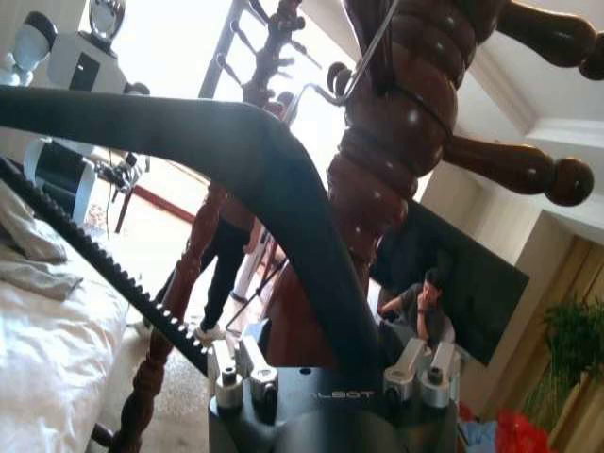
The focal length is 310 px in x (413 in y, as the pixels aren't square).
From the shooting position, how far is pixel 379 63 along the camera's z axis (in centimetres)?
21.0

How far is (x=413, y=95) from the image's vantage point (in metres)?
0.23

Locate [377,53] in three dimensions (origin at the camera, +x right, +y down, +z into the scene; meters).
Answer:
(0.047, -0.090, 0.205)

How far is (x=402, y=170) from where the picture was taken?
0.24 meters

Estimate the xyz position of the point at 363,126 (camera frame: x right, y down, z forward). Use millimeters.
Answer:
(46, -63, 244)

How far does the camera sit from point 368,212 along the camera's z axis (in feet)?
0.81

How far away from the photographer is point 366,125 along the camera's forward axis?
0.24 meters

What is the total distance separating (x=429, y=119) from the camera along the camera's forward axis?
0.23 meters

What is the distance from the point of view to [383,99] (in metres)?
0.23

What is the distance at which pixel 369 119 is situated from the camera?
0.24 metres

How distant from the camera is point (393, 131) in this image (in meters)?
0.23

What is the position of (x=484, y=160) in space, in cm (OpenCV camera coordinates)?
(14.8, -4.5, 25.4)
